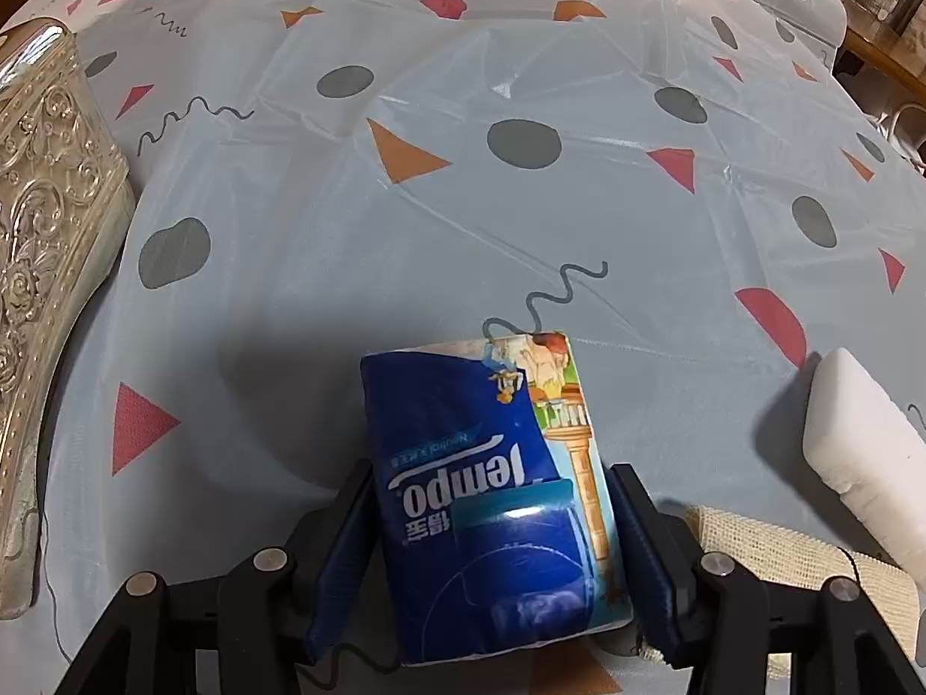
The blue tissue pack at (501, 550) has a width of 4.9 centimeters.
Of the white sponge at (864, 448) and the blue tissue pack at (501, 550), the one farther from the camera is the white sponge.
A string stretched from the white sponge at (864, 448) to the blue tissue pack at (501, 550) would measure 11.5 centimeters.
